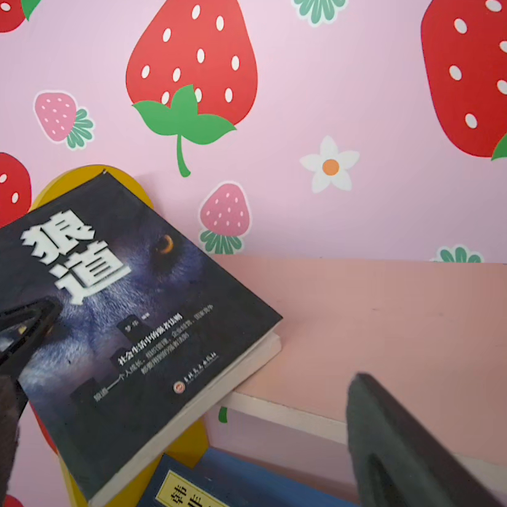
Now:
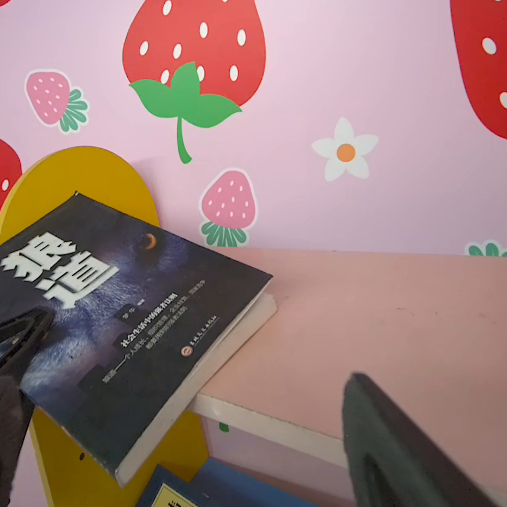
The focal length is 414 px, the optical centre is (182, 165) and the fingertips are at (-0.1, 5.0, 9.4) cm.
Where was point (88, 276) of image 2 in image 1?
[100, 271]
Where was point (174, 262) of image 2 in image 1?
[186, 275]
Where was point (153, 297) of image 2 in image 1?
[158, 313]
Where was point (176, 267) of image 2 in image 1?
[187, 281]
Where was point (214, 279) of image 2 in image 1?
[222, 307]
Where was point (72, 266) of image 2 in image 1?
[87, 255]
